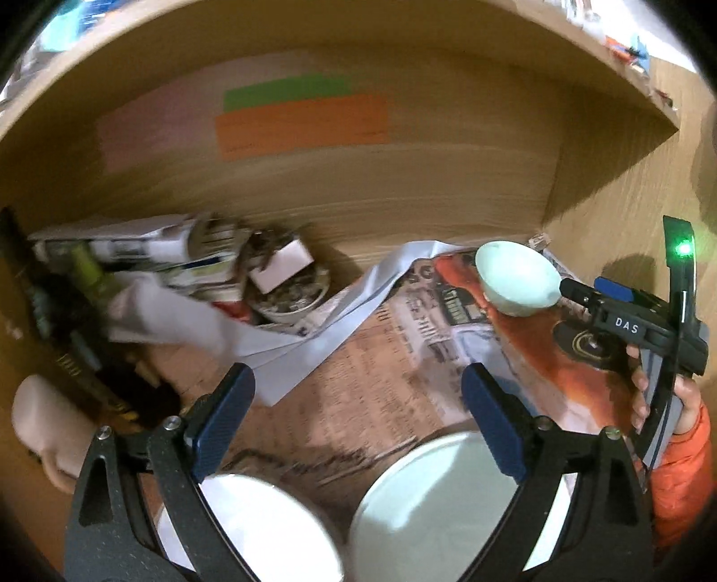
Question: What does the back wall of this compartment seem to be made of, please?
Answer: Wood

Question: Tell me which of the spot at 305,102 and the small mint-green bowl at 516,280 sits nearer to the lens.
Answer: spot at 305,102

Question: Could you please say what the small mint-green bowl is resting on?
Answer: On printed newspaper

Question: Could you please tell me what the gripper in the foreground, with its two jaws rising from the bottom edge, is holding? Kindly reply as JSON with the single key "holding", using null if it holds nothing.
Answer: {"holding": null}

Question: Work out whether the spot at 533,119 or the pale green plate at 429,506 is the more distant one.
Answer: spot at 533,119

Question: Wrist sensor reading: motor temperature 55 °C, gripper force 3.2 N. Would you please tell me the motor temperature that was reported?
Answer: 55 °C

